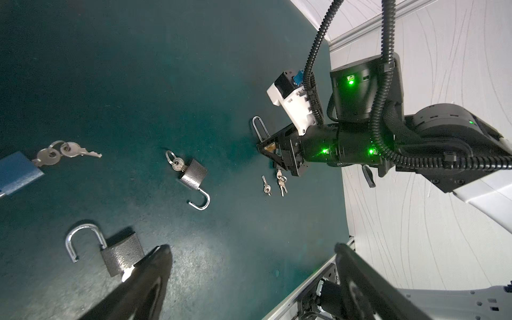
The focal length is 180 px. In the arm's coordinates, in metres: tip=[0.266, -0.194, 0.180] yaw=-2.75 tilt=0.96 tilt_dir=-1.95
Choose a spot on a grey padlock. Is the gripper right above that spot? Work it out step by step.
Grey padlock: at (122, 256)
Where the gripper would land: (147, 217)
Error right in the image ≈ -0.024 m
Error up in the image ≈ -0.032 m
Image right, in the arm's axes = (cos(yaw), sin(yaw)) = (cos(-2.75), sin(-2.75)) = (-0.924, -0.382)
Image up, in the arm's axes = (-sin(yaw), cos(yaw)) = (0.382, -0.924)
Move = error right · image right + error up · image up = -0.024 · (-0.924, -0.382) + (-0.032) · (0.382, -0.924) = (0.010, 0.039) m
Goal = tip + move = (0.266, -0.194) + (0.010, 0.039) = (0.276, -0.155) m
Length of the move = √(0.010² + 0.039²) = 0.040 m
Lined up (within 0.02 m)? 0.040 ≥ 0.02, so no
